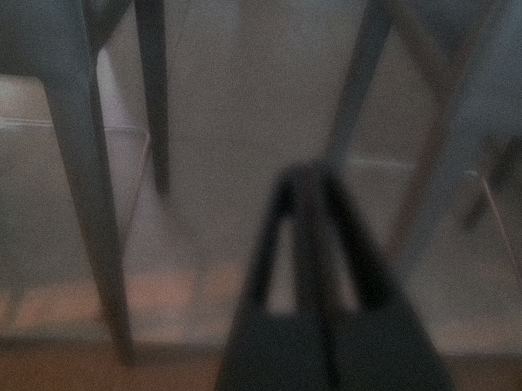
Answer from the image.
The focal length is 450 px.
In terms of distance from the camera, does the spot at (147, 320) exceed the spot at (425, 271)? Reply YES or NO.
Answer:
NO
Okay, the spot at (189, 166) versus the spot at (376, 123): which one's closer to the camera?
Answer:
Of the spot at (189, 166) and the spot at (376, 123), the lower depth value goes to the spot at (189, 166).
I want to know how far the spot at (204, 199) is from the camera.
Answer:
The spot at (204, 199) sits 1114 mm from the camera.
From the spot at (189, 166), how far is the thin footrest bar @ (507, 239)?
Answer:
The straight-line distance between the spot at (189, 166) and the thin footrest bar @ (507, 239) is 767 mm.
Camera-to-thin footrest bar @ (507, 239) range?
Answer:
The picture puts the thin footrest bar @ (507, 239) at a depth of 917 mm.
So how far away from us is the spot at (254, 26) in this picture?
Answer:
The z-distance from the camera to the spot at (254, 26) is 1884 mm.
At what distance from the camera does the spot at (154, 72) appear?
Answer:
In this image, the depth of the spot at (154, 72) is roughly 849 mm.
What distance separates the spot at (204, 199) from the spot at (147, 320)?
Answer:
The Euclidean distance from the spot at (204, 199) to the spot at (147, 320) measures 349 mm.
